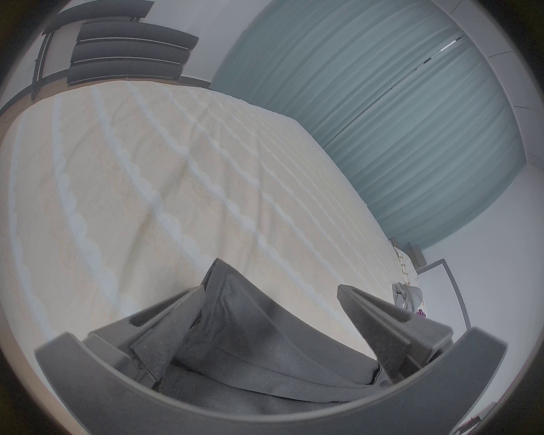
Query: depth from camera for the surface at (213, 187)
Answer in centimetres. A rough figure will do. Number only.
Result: 19
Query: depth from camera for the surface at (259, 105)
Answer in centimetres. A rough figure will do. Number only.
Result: 141
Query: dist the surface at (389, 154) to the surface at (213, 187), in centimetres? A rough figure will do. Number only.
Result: 157
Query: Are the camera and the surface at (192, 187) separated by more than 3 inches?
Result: Yes.
